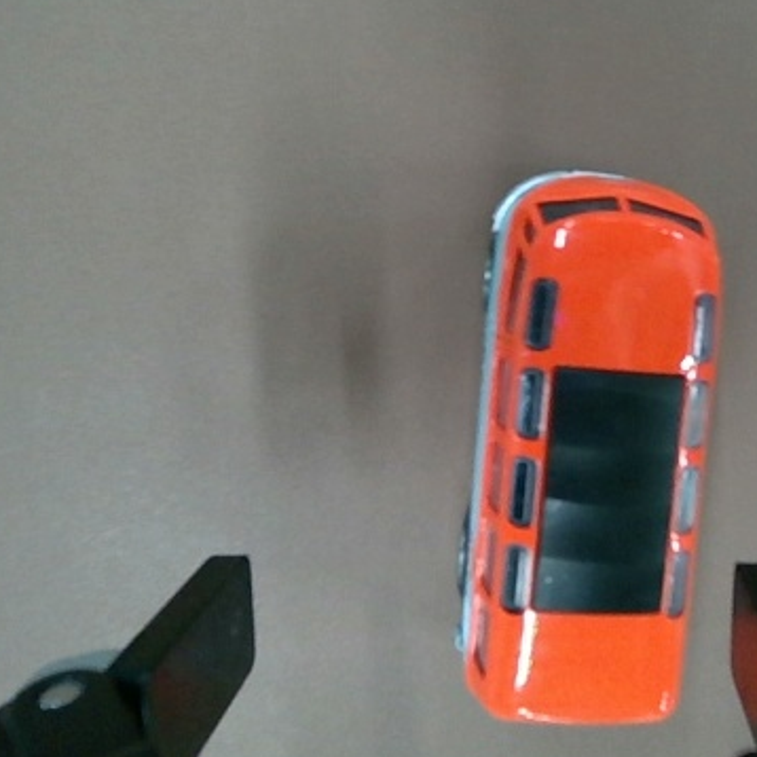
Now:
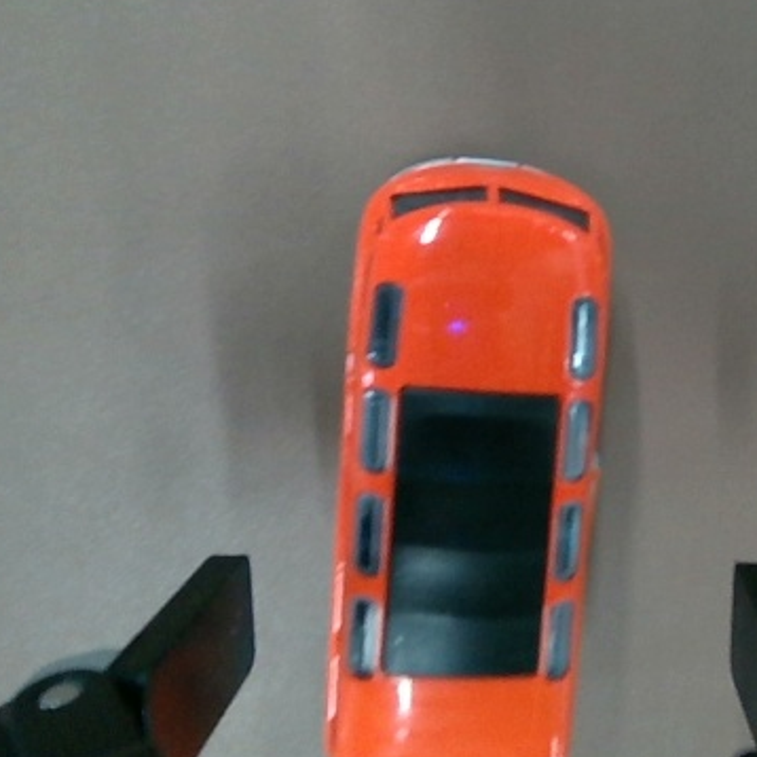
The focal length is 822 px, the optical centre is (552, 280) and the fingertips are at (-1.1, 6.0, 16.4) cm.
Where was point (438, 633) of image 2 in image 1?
[578, 575]
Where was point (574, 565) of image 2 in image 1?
[691, 520]
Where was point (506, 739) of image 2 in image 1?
[632, 666]
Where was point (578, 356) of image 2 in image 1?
[697, 343]
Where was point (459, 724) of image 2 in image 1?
[593, 653]
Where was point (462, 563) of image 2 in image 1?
[600, 516]
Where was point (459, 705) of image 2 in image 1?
[594, 637]
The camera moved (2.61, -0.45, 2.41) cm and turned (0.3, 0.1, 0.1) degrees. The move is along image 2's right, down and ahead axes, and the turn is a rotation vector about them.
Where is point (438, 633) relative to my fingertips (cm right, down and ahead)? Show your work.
In image 1: (578, 575)
Lens distortion: small
Corrected for the turn = (578, 575) rotated by (-0.3, -0.1, -0.1) degrees = (577, 580)
Parallax in x = 577 - 438 = 139 px
Pixels from centre = 577 - 552 = 25 px
Depth = (focal length * move right - pixels from centre * move ahead) / parallax = (822 * 2.61 - 25 * 2.41) / 139 = (2145.42 - 60.25) / 139 = 2085.17 / 139 = 15.0 cm
Right of the camera = (x - centre x) * depth / focal length = (438 - 552) * 15.0 / 822 = -2.1 cm
Down from the camera = (y - centre y) * depth / focal length = (633 - 280) * 15.0 / 822 = 6.4 cm
Offset = (right, down, depth) - fingertips = (-2.1, 6.4, 15.0) - (-1.1, 6.0, 16.4) = (-1.0, 0.4, -1.4) cm
Would the fingertips close on that exact spot? yes
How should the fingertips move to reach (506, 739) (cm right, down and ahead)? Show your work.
In image 1: (632, 666)
Lens distortion: small
Corrected for the turn = (632, 666) rotated by (-0.3, -0.1, -0.1) degrees = (631, 671)
Parallax in x = 631 - 506 = 125 px
Pixels from centre = 631 - 552 = 79 px
Depth = (focal length * move right - pixels from centre * move ahead) / parallax = (822 * 2.61 - 79 * 2.41) / 125 = (2145.42 - 190.39) / 125 = 1955.03 / 125 = 15.6 cm
Right of the camera = (x - centre x) * depth / focal length = (506 - 552) * 15.6 / 822 = -0.9 cm
Down from the camera = (y - centre y) * depth / focal length = (739 - 280) * 15.6 / 822 = 8.7 cm
Offset = (right, down, depth) - fingertips = (-0.9, 8.7, 15.6) - (-1.1, 6.0, 16.4) = (0.2, 2.7, -0.8) cm
Would the fingertips close on that exact spot? no
